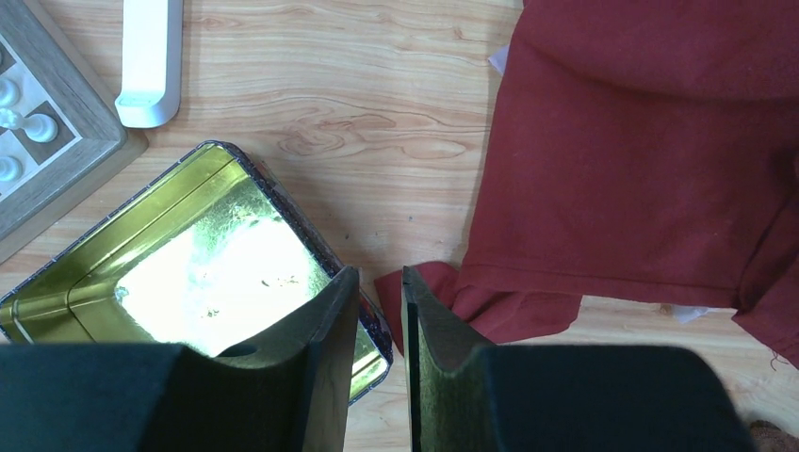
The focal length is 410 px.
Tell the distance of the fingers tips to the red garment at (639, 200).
about 5.9 in
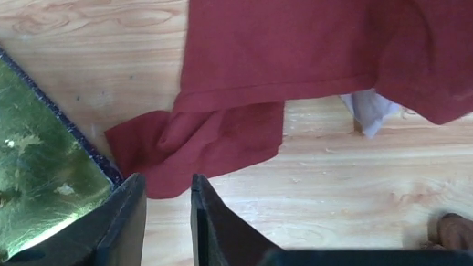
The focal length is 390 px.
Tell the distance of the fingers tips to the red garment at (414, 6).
about 5.7 in
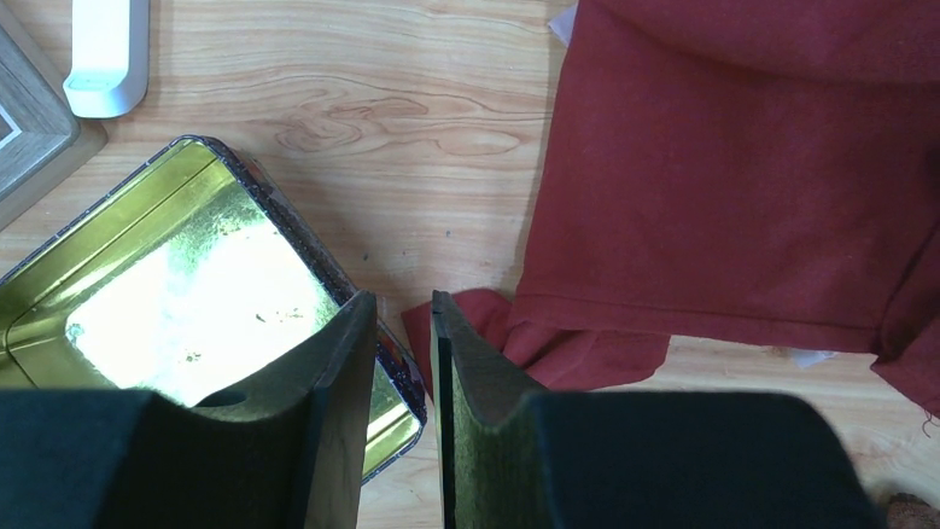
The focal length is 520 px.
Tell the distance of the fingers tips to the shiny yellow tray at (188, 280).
about 6.9 in
